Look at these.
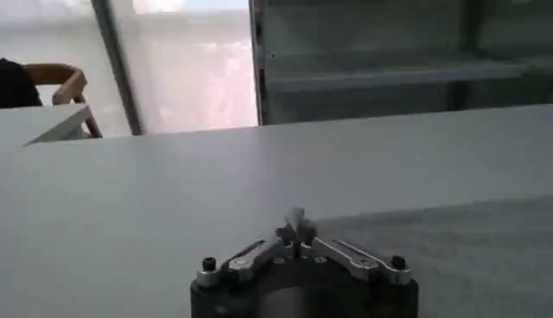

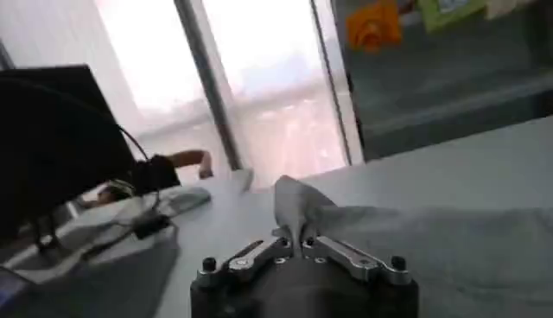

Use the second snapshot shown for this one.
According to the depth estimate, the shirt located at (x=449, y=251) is 10 inches from the camera.
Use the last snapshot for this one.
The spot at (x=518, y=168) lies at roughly 16 inches from the camera.
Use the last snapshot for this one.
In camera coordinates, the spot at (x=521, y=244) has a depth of 10 inches.
